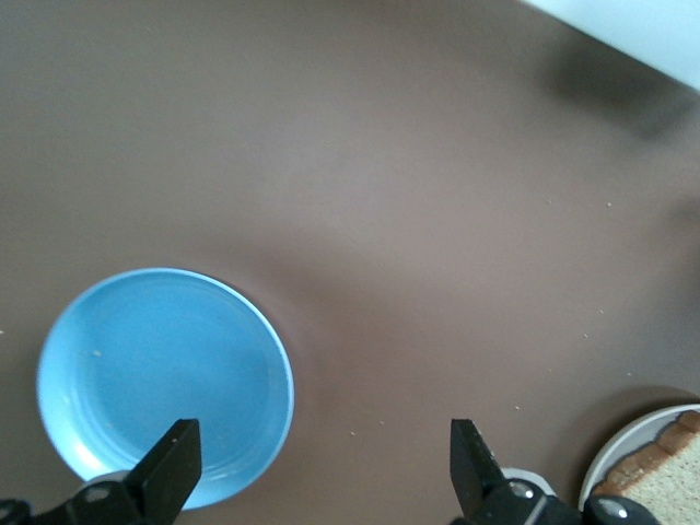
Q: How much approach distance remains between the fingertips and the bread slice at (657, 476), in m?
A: Approximately 0.186 meters
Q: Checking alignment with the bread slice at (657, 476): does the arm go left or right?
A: Right
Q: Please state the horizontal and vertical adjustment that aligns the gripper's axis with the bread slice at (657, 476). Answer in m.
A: Right: 0.271 meters, down: 0.134 meters
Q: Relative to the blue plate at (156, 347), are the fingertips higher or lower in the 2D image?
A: Lower
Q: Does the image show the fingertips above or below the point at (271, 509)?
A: Above
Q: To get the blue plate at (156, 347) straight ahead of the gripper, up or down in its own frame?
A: Down
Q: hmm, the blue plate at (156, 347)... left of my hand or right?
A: Left
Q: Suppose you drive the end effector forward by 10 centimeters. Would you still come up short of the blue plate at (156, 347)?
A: Yes
